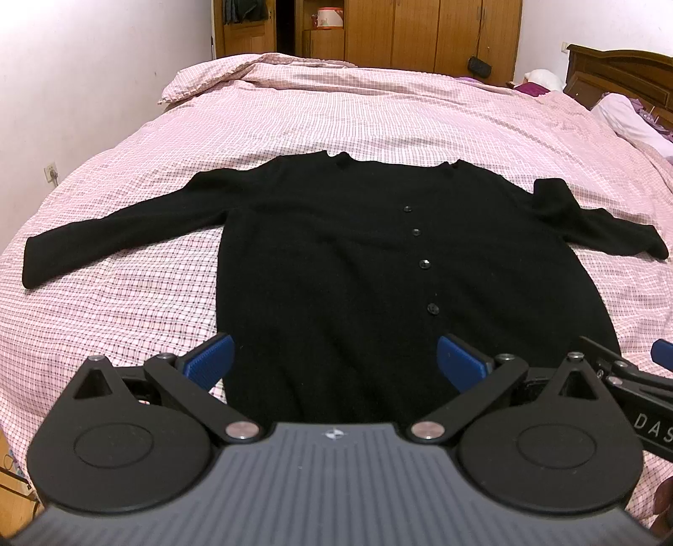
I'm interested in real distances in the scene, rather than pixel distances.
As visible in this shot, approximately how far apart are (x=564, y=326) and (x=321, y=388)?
0.840ft

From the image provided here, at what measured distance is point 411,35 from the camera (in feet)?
7.269

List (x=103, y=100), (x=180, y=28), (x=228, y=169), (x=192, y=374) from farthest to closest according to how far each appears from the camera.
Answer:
(x=180, y=28), (x=103, y=100), (x=228, y=169), (x=192, y=374)

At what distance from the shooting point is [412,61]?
238.0 cm

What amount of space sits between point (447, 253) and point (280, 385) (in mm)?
228

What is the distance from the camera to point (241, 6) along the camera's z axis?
6.940 ft

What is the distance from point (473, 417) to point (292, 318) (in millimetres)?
218

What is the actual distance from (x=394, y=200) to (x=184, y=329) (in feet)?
1.012

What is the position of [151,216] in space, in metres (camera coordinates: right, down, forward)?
(-0.236, -0.063, 0.349)

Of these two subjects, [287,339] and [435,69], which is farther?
[435,69]

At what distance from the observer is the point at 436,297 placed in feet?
0.953

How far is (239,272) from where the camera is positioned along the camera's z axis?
30.5 cm

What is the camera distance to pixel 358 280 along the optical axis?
0.304 meters

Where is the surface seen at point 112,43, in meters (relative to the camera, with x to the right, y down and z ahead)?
(-1.468, -1.459, 1.255)

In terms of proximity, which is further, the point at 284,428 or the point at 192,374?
the point at 192,374

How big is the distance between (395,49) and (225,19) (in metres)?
1.716

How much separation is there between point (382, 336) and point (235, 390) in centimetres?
12.6

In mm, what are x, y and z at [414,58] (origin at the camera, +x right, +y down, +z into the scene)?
(711, -1902, 2359)

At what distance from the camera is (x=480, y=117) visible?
2.678 ft

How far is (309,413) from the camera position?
0.206 m

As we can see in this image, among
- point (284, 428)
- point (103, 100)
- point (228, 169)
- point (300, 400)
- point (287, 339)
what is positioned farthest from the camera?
point (103, 100)

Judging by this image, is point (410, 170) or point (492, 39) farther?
point (492, 39)

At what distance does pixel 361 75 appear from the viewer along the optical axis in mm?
1002
